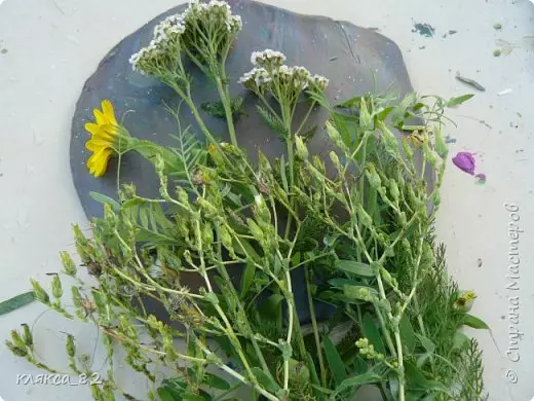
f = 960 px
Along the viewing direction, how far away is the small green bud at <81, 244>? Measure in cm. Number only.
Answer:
45.1
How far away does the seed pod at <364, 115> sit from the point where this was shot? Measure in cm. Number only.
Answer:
46.2
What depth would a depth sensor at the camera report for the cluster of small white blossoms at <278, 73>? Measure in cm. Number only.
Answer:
51.4
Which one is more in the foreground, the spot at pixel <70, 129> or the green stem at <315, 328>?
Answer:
green stem at <315, 328>
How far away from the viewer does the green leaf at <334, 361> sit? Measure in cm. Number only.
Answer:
48.4
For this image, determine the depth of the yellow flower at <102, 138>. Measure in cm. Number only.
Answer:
53.6
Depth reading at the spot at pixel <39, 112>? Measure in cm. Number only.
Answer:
60.0
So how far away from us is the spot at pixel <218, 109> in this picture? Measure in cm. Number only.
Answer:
55.6
